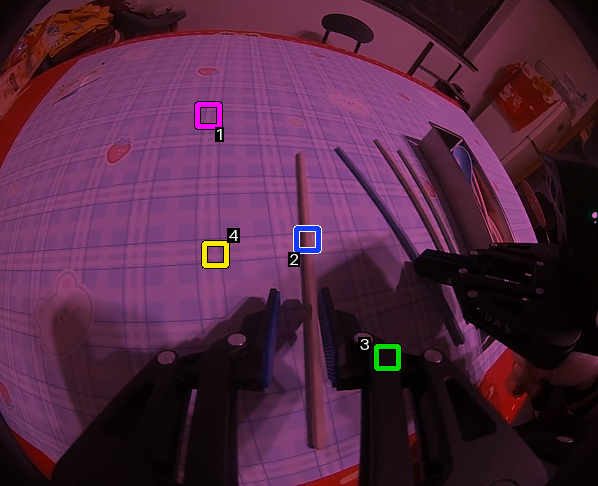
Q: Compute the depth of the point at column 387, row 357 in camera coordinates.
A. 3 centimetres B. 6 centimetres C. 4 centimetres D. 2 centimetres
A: B
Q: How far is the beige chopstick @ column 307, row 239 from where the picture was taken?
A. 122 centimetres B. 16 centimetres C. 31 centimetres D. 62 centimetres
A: B
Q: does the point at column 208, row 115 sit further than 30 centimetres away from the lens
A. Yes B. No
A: B
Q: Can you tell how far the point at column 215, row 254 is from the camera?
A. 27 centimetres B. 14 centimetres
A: B
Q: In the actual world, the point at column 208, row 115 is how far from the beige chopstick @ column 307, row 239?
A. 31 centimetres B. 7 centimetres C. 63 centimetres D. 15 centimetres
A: D
